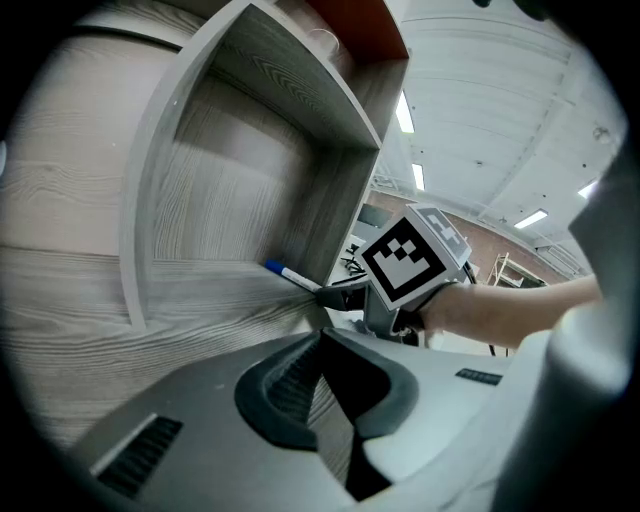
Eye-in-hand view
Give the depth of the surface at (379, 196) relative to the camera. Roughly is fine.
472 cm.
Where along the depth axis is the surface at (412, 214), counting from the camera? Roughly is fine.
Roughly 10 cm.
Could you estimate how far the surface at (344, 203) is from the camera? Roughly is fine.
24 cm.
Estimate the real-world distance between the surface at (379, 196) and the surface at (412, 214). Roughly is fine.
Straight line: 539 cm.
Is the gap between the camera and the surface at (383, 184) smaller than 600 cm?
Yes
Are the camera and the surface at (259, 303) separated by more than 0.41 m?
No
